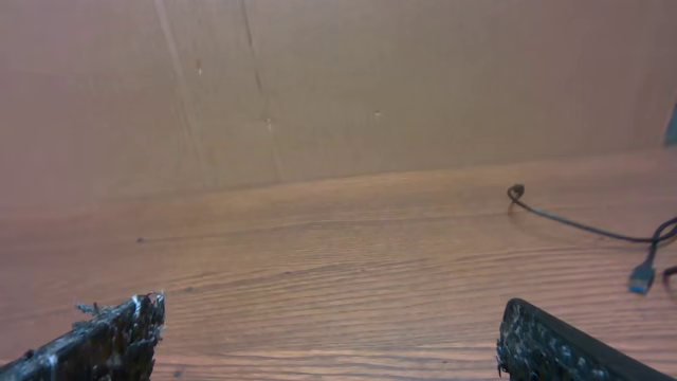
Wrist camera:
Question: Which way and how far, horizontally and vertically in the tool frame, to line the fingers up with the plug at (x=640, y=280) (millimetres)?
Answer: right by 286 millimetres / down by 141 millimetres

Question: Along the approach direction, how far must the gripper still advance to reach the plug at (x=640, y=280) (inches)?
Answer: about 7.3 inches

